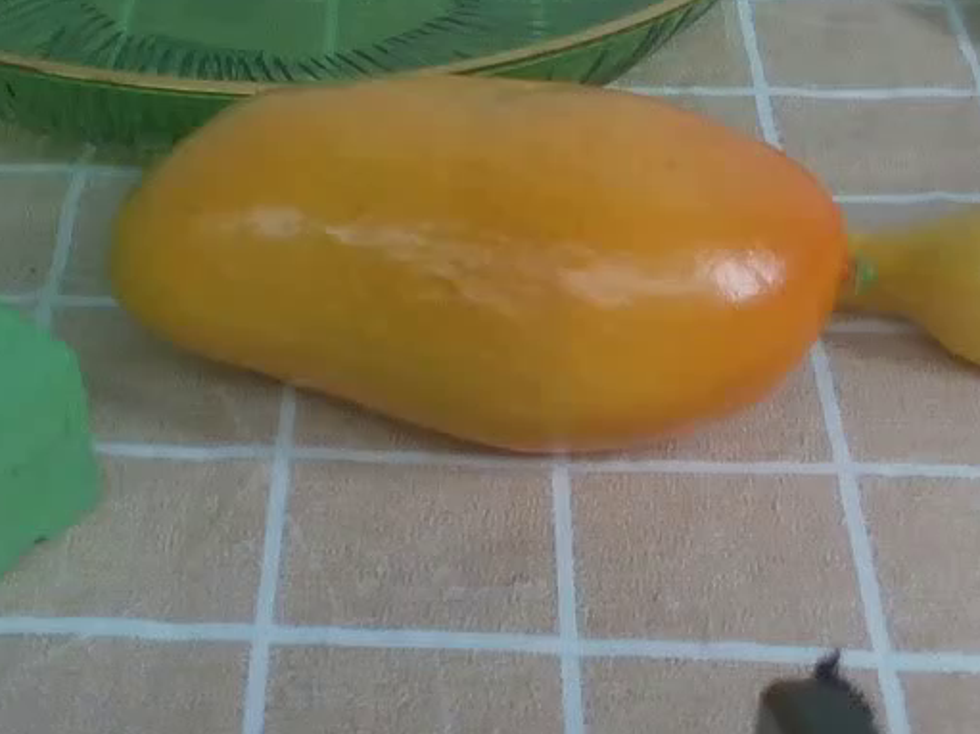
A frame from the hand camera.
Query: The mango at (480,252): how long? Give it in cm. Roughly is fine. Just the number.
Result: 12
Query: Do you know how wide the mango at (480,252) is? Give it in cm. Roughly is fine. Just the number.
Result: 6
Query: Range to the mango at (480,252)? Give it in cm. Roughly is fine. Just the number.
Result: 27
